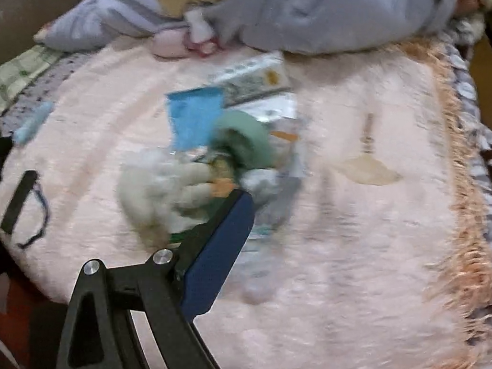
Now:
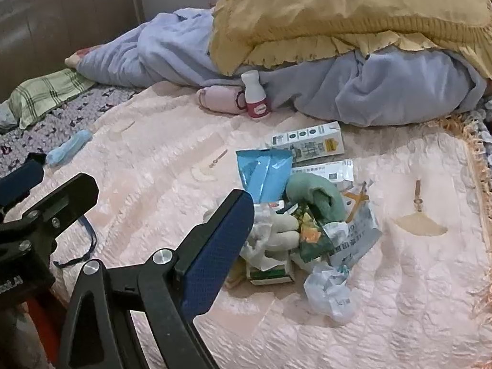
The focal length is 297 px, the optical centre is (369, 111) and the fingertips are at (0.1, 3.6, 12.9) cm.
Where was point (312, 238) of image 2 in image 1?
[223, 192]
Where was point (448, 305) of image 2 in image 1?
[394, 283]
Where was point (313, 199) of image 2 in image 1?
[230, 142]
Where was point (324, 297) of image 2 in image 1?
[236, 267]
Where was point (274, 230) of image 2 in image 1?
[184, 183]
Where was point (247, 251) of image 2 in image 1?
[159, 210]
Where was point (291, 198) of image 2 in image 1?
[212, 142]
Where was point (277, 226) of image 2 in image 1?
[187, 178]
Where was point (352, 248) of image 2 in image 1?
[276, 202]
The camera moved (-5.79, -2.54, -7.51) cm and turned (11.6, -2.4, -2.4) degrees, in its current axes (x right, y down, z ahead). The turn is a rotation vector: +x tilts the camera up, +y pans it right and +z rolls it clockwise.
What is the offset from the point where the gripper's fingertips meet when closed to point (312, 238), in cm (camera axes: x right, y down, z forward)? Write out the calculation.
Match in image 1: (223, 192)
Lens distortion: too large to triangulate
Depth by eye ≈ 28.2 cm
Right of the camera ≈ -5.9 cm
Down from the camera ≈ 13.2 cm
From the fingertips = (right, down, depth) - fingertips = (-5.9, 13.2, 28.2) - (0.1, 3.6, 12.9) = (-6.0, 9.6, 15.3) cm
Between the fingers? no
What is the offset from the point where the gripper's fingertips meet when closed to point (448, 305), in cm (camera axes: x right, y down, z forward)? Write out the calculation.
Match in image 1: (394, 283)
Lens distortion: too large to triangulate
Depth by eye ≈ 24.0 cm
Right of the camera ≈ 7.8 cm
Down from the camera ≈ 19.2 cm
From the fingertips = (right, down, depth) - fingertips = (7.8, 19.2, 24.0) - (0.1, 3.6, 12.9) = (7.7, 15.6, 11.1) cm
Between the fingers? no
